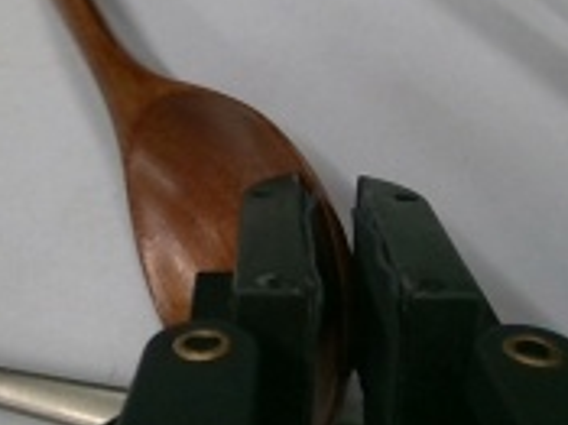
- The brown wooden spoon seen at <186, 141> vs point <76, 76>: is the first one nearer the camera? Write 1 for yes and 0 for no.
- 1
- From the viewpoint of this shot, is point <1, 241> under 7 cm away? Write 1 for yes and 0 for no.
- 0
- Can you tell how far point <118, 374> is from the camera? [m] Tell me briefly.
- Point <118, 374> lies at roughly 0.12 m from the camera.
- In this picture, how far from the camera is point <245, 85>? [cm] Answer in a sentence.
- From where the picture was taken, point <245, 85> is about 15 cm away.
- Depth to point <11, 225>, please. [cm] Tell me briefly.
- The depth of point <11, 225> is 14 cm.
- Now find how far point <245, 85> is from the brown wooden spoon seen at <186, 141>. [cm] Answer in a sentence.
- The distance of the brown wooden spoon seen at <186, 141> from point <245, 85> is about 4 cm.
